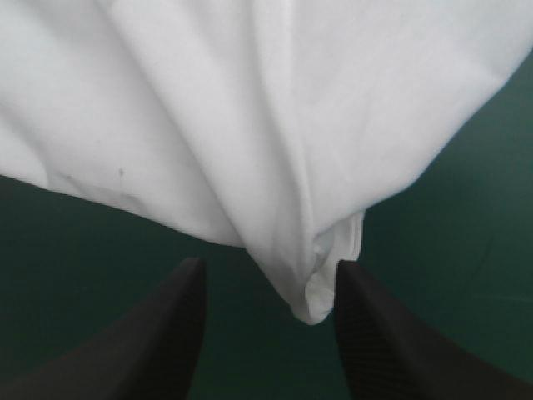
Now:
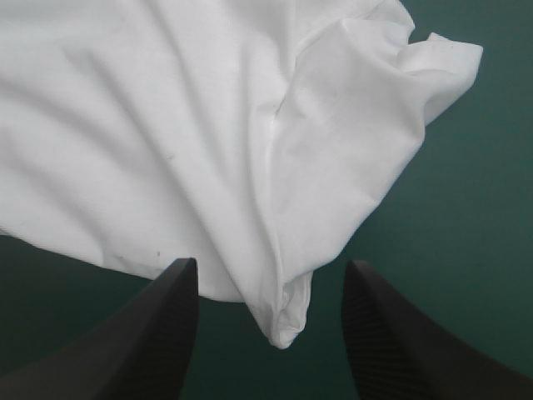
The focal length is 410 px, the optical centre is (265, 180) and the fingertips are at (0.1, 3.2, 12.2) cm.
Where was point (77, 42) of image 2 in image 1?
out of view
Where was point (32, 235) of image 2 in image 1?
out of view
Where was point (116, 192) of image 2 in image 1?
[48, 73]
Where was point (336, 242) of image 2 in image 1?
[412, 163]
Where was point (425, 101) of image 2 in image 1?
out of view
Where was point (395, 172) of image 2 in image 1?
out of view
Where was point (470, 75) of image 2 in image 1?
out of view
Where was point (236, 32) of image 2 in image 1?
out of view
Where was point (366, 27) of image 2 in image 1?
out of view
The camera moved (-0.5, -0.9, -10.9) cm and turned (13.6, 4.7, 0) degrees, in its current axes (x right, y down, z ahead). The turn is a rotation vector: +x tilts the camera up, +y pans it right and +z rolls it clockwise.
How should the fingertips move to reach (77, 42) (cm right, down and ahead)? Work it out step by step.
Match in image 1: out of view, so can't triangulate
Depth ≈ 27.4 cm
Right of the camera ≈ -12.4 cm
Down from the camera ≈ -9.1 cm
From the fingertips = (right, down, depth) - fingertips = (-12.4, -9.1, 27.4) - (0.1, 3.2, 12.2) = (-12.5, -12.3, 15.2) cm
Would closing now pinch that exact spot? no
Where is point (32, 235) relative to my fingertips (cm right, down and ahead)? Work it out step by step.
Match in image 1: out of view, so can't triangulate
Depth ≈ 26.7 cm
Right of the camera ≈ -15.0 cm
Down from the camera ≈ 3.5 cm
From the fingertips = (right, down, depth) - fingertips = (-15.0, 3.5, 26.7) - (0.1, 3.2, 12.2) = (-15.1, 0.3, 14.5) cm
Would closing now pinch that exact spot? no
